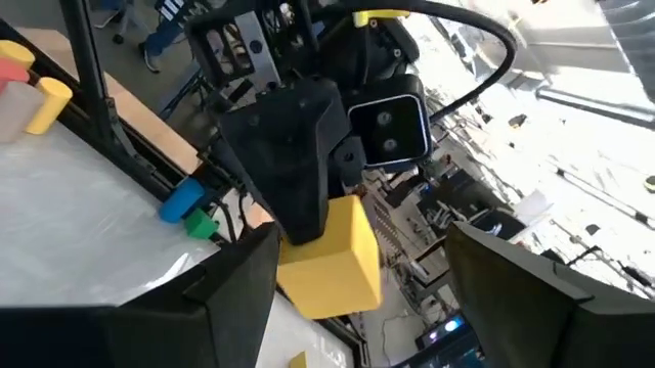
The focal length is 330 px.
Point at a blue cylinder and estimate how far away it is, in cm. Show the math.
Location: (189, 192)
Opposite edges: (163, 220), (198, 182)
Apparent size = √((198 - 163)² + (220 - 182)²) = 52 px
True size ≈ 6.9 cm
Distance from the camera = focal length × true size / apparent size = 330 × 6.9 / 52 = 43.8 cm
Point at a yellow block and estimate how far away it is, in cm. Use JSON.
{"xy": [57, 93], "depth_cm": 35.7}
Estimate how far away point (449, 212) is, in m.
4.309
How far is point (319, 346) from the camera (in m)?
0.519
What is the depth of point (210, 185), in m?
0.457
